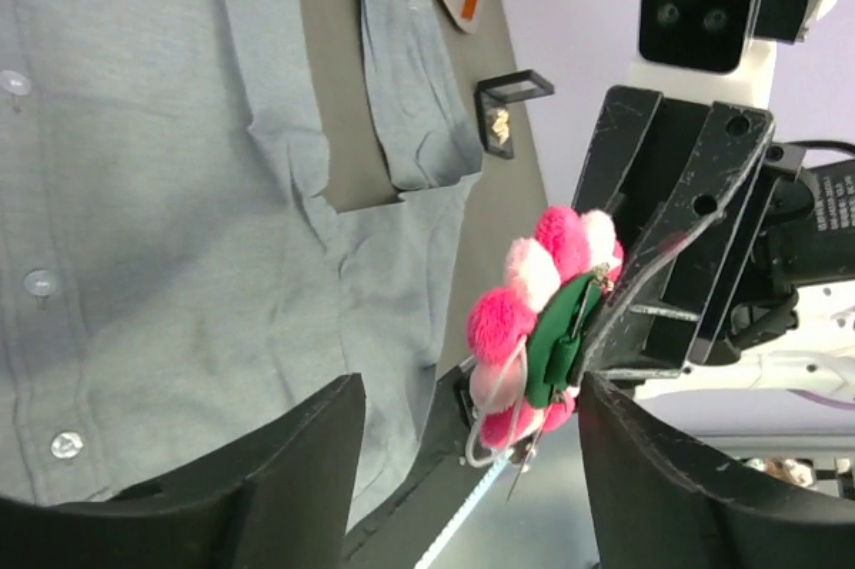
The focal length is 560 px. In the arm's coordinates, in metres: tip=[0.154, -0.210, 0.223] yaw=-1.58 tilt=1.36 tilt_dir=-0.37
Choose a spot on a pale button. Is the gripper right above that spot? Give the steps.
Pale button: at (67, 445)
Spot straight below the gripper: (467, 386)
Error right in the picture ≈ -0.005 m
Error up in the picture ≈ -0.010 m
Picture right, in the arm's axes = (cos(yaw), sin(yaw)) = (cos(-1.58), sin(-1.58)) = (-0.009, -1.000)
Picture up, in the arm's axes = (-sin(yaw), cos(yaw)) = (1.000, -0.009)
Move = error right × picture right + error up × picture up = -0.005 × (-0.009, -1.000) + (-0.010) × (1.000, -0.009) = (-0.010, 0.005) m
Goal = tip + move = (0.154, -0.210) + (-0.010, 0.005) = (0.144, -0.205) m
Distance to move = √((-0.010)² + 0.005²) = 0.011 m
Lined up (within 0.02 m)? 0.011 < 0.02, so yes
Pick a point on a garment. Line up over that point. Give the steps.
Garment: at (189, 288)
Spot straight below the gripper: (467, 386)
Error right in the picture ≈ 0.028 m, ignoring height (the point only appears left of the landing spot because of the viewpoint)
Error up in the picture ≈ 0.071 m
Picture right, in the arm's axes = (cos(yaw), sin(yaw)) = (cos(-1.58), sin(-1.58)) = (-0.009, -1.000)
Picture up, in the arm's axes = (-sin(yaw), cos(yaw)) = (1.000, -0.009)
Move = error right × picture right + error up × picture up = 0.028 × (-0.009, -1.000) + 0.071 × (1.000, -0.009) = (0.071, -0.029) m
Goal = tip + move = (0.154, -0.210) + (0.071, -0.029) = (0.225, -0.239) m
Distance to move = √(0.071² + (-0.029)²) = 0.077 m
Already lined up (within 0.02 m)? 0.077 ≥ 0.02, so no
